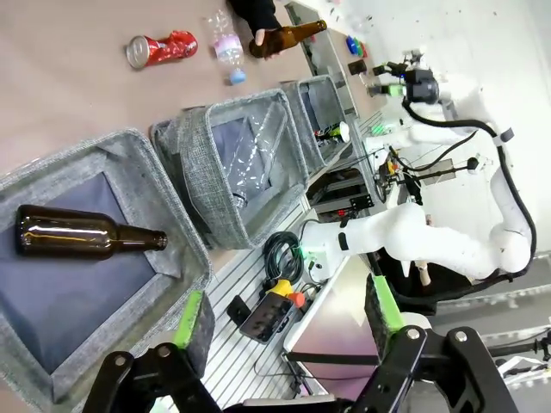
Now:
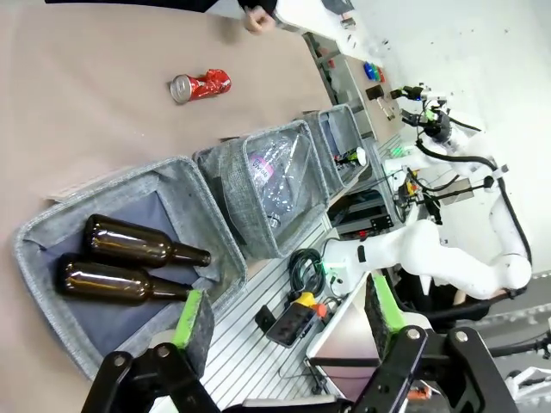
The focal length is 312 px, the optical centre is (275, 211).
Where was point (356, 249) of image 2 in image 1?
[337, 233]
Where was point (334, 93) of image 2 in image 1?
[314, 67]
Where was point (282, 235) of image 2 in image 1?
[254, 221]
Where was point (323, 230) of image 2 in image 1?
[301, 211]
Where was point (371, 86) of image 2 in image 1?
[353, 60]
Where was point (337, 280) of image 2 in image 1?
[315, 266]
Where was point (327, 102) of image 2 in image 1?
[307, 72]
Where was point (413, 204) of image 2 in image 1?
[394, 183]
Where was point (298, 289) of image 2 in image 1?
[274, 276]
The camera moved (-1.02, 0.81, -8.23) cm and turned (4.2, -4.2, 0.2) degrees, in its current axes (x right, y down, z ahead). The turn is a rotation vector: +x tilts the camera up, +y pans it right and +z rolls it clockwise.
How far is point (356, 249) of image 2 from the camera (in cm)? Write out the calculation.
In image 1: (337, 233)
Lens distortion: small
Corrected for the turn = (337, 233) rotated by (-4.2, 4.2, -0.2) degrees = (362, 256)
Disparity in y = 256 - 249 = 7 px, too small to triangulate
Depth: about 99.1 cm
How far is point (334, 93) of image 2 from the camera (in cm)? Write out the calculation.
In image 1: (314, 67)
Lens distortion: too large to triangulate
Depth: about 185.3 cm
